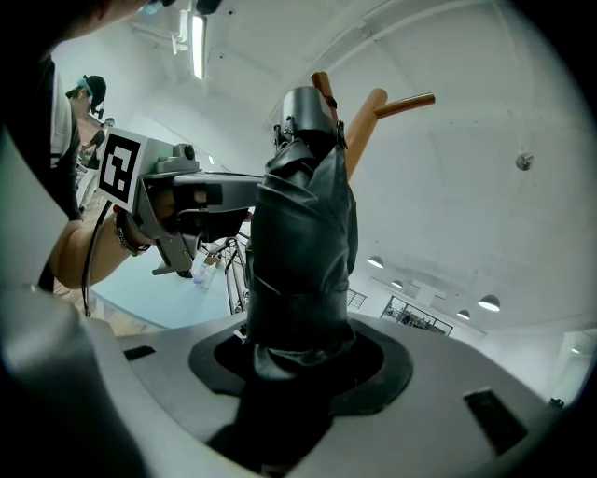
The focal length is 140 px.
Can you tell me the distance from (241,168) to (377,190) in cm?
379.1

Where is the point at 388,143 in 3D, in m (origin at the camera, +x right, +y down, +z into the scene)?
(1.433, -1.581, 1.821)

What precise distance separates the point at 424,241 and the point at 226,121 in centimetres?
610.4

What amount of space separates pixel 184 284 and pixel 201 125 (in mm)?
3710

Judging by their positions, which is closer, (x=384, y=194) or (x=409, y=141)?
(x=409, y=141)

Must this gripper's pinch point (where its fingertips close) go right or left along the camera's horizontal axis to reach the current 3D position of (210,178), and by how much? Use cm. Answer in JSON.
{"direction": "left", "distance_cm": 7.2}

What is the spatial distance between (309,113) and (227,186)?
9.1cm

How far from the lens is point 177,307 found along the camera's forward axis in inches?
23.63

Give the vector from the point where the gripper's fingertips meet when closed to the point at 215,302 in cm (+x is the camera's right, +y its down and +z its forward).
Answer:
(-61.0, 40.6, 77.7)

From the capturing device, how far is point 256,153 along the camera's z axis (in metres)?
3.300

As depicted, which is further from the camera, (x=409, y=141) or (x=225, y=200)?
(x=409, y=141)

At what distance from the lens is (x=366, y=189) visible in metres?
3.176

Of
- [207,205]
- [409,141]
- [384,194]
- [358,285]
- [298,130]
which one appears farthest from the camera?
[358,285]

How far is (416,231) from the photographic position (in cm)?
325.5

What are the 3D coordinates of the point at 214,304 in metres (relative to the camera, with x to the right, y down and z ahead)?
(-0.610, 0.457, 0.848)

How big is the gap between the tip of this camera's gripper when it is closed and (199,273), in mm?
1147

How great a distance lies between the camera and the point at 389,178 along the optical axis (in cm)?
249.5

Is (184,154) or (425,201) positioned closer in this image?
(184,154)

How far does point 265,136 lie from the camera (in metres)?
2.833

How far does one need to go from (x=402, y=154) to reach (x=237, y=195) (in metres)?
2.816

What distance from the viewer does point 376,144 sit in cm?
196.9

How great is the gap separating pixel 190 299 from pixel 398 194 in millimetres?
3767

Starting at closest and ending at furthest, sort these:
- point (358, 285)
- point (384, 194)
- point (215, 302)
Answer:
point (215, 302) → point (384, 194) → point (358, 285)

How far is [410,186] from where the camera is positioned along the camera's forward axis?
2292 millimetres

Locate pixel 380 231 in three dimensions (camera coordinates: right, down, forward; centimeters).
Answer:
(258.7, -28.6, 425.0)

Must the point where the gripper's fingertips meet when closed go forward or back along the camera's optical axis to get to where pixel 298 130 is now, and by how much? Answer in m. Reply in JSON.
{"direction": "back", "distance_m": 0.022}

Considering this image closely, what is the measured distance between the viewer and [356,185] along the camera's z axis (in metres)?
3.201
